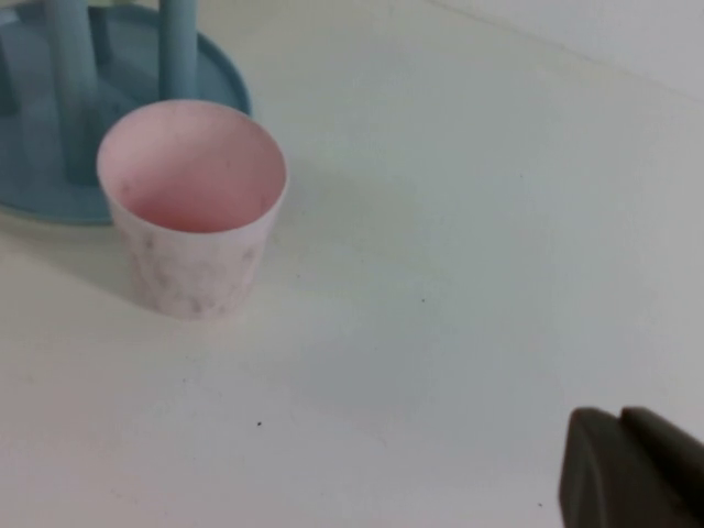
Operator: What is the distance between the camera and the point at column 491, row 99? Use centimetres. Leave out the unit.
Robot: 50.2
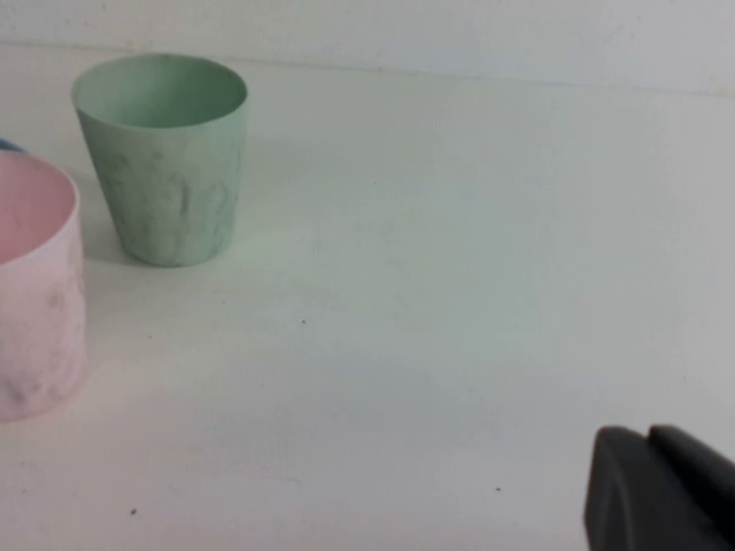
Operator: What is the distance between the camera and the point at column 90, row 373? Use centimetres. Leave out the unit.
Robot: 30.3
